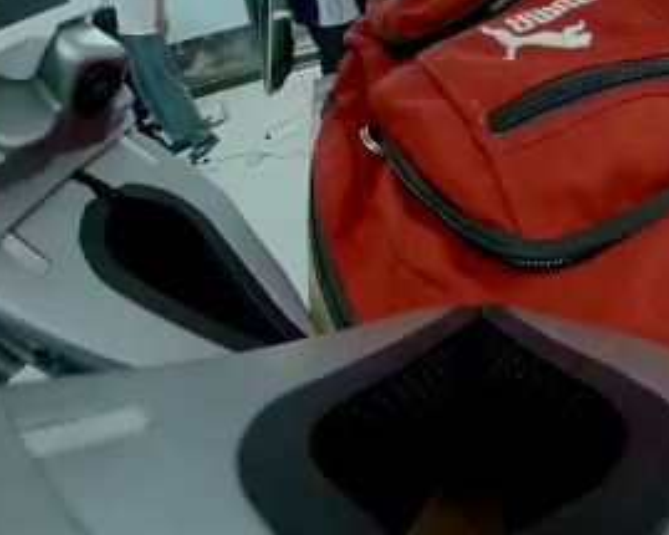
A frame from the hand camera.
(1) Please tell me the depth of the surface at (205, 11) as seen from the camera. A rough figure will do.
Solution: About 146 in from the camera.
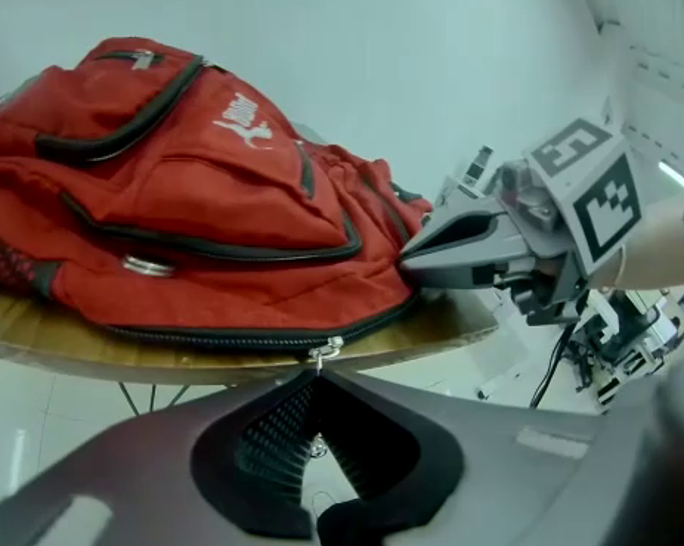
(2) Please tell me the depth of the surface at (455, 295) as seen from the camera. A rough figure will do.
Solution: About 9 in from the camera.
